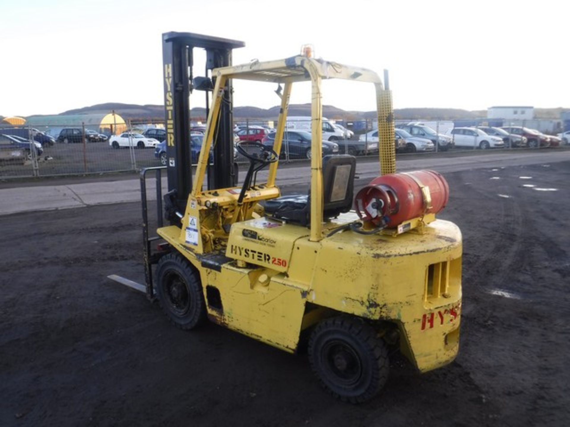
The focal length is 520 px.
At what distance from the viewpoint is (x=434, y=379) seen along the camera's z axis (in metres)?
4.48

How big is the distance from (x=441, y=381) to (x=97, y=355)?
10.3 ft

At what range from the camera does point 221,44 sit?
19.1 feet

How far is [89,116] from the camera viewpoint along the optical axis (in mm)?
65375

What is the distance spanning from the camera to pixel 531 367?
15.4 feet

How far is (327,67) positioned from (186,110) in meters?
2.22

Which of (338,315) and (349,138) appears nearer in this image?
(338,315)

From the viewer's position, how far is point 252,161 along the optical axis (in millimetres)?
4809

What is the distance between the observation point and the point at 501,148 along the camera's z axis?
112 ft

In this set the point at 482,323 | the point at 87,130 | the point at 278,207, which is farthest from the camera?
the point at 87,130

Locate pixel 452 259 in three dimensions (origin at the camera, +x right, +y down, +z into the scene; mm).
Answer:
(1327, 368, 4137)

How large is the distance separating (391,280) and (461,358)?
166 centimetres

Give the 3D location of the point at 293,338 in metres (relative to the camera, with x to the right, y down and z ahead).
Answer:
(0.07, 1.03, 4.31)

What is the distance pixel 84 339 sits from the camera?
5.23 meters

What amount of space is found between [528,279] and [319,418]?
14.8ft

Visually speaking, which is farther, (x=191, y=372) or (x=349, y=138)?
(x=349, y=138)

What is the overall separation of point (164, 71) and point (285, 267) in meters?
2.75

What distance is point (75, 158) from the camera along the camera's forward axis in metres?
23.1

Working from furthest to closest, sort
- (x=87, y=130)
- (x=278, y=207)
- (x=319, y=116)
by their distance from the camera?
(x=87, y=130) > (x=278, y=207) > (x=319, y=116)

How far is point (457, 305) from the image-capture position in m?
4.15

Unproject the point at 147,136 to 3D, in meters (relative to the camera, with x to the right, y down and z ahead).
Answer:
(-10.08, -5.67, 38.44)

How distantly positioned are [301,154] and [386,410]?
21541 millimetres

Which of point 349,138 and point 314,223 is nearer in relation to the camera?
point 314,223
